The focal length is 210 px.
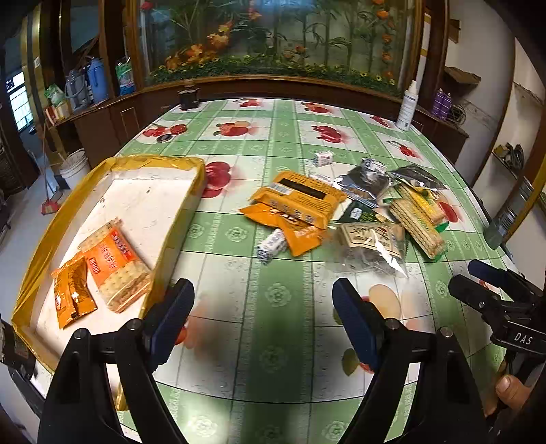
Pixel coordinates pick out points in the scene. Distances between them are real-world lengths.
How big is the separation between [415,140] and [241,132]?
0.51 metres

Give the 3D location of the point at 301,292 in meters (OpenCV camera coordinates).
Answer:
(0.036, 0.062, 0.183)

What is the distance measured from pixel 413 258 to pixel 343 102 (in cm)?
122.0

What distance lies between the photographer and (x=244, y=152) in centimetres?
34.6

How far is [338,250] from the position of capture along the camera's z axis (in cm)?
21.5

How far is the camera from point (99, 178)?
25.3cm

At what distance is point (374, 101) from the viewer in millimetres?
1036

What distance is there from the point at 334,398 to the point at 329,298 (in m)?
0.09

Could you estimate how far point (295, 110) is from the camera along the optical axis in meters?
0.51

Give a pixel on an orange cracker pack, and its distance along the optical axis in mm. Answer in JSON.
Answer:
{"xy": [114, 265], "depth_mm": 168}

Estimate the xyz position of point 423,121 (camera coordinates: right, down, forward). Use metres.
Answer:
(1.082, -0.691, 0.975)

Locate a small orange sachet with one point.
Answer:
(70, 290)

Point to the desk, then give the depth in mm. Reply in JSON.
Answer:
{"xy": [273, 342], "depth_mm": 153}

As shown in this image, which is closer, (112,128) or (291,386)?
(291,386)

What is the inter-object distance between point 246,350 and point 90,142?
5.783 ft

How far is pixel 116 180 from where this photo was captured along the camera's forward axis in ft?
0.94

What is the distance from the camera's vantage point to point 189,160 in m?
0.26

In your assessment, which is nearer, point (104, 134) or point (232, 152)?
point (232, 152)

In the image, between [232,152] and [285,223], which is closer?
[285,223]

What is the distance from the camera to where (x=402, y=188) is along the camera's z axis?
0.28 meters

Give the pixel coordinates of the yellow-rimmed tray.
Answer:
(191, 174)
